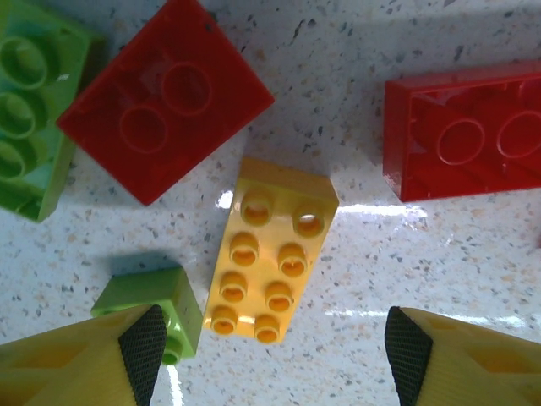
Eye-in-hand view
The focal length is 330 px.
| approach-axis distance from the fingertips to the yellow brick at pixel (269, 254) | 2.0 centimeters |
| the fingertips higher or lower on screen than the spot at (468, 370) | higher |
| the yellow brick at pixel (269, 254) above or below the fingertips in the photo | above |
